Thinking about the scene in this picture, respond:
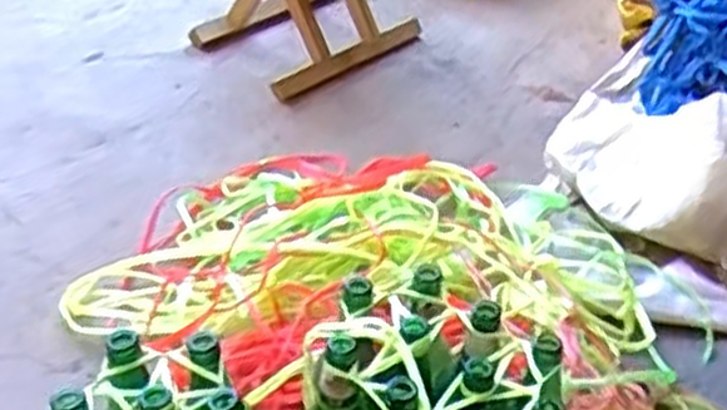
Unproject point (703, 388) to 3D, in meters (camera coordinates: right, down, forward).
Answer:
(0.382, 0.205, 1.081)

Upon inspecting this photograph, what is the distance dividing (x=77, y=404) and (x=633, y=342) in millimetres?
625

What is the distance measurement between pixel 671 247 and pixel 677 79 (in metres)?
0.36

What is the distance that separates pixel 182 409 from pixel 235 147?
77.3cm

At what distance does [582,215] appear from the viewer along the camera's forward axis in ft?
4.32

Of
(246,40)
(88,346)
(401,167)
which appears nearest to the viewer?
(88,346)

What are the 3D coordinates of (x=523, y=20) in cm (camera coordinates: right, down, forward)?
(29.6, -34.1, 177.9)

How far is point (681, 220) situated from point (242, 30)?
2.859 feet

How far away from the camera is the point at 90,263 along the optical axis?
4.130ft

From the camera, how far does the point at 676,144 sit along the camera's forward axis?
4.073ft

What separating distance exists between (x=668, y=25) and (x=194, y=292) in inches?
33.16

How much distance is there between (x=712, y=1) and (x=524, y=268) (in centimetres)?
61.7

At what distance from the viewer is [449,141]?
1.51 meters

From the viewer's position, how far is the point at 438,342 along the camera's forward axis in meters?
0.86

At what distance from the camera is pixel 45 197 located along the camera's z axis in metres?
1.39

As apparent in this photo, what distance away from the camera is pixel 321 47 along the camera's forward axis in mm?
1799

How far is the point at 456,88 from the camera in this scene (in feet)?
5.24

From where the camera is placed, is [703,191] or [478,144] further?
[478,144]

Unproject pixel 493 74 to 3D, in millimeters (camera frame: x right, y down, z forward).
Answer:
(221, -221, 1643)

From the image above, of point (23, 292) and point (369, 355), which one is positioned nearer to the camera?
point (369, 355)

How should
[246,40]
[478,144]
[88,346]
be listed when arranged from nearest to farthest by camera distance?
[88,346] < [478,144] < [246,40]

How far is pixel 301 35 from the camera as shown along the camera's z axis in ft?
5.83

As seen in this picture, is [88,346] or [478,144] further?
[478,144]
